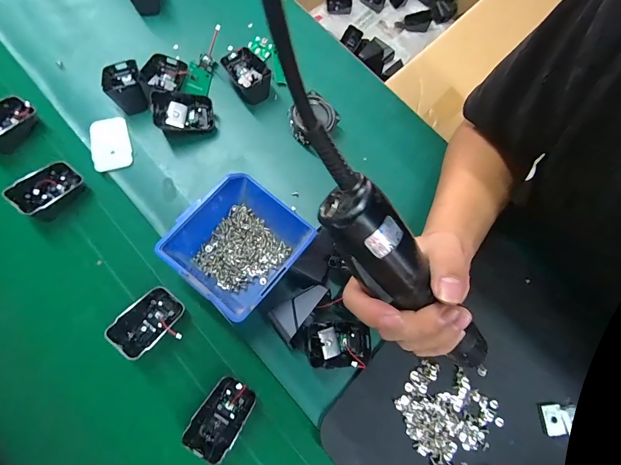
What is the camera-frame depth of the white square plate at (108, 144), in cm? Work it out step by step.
Opposite edges: (104, 119), (115, 170)
Physical size across the line of sight ≈ 6.5 cm
Apparent size = √((115 − 104)² + (170 − 119)²) = 52 px
Focal length ≈ 330 px
Depth = focal length × physical size / apparent size = 330 × 6.5 / 52 = 41.2 cm
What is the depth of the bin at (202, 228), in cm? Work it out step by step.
Opposite edges: (274, 196), (194, 289)
Physical size across the line of sight ≈ 13.1 cm
Apparent size = √((274 − 194)² + (289 − 196)²) = 123 px
Depth = focal length × physical size / apparent size = 330 × 13.1 / 123 = 35.1 cm
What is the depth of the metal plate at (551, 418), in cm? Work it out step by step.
Opposite edges: (549, 404), (557, 436)
Physical size across the line of sight ≈ 3.5 cm
Apparent size = √((557 − 549)² + (436 − 404)²) = 33 px
Depth = focal length × physical size / apparent size = 330 × 3.5 / 33 = 35.0 cm
